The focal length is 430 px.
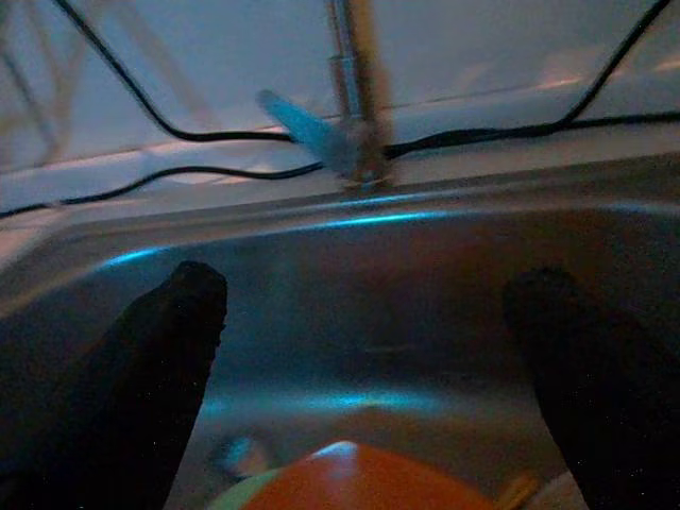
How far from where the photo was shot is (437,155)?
328 mm

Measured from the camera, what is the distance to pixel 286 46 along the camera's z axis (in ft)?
1.037

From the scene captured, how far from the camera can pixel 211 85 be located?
0.345 m

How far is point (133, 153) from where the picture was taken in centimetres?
39.1

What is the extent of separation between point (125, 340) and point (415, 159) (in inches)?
11.49

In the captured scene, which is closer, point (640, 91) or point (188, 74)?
point (640, 91)

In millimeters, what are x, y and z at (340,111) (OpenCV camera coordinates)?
(0, -96, 291)

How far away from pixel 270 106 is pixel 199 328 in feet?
0.680

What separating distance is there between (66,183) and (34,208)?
38 millimetres

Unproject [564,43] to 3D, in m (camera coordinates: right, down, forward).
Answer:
(0.158, -0.145, 0.294)

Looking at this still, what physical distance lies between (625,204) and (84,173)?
17.37 inches

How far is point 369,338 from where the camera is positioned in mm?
326

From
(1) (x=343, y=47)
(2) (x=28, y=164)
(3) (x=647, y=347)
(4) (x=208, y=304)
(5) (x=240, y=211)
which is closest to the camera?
(3) (x=647, y=347)

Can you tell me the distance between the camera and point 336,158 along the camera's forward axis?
272 millimetres

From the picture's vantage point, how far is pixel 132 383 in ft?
0.205

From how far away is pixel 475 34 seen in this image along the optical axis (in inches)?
11.89

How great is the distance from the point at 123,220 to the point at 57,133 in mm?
129

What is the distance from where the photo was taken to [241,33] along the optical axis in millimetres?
318

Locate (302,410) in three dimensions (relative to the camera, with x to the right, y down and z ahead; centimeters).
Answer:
(-3.2, 13.6, 35.7)

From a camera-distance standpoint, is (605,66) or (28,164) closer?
(605,66)

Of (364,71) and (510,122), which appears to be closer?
(364,71)

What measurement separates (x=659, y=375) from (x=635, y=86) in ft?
1.025

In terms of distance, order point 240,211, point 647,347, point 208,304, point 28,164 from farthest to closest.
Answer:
point 28,164
point 240,211
point 208,304
point 647,347
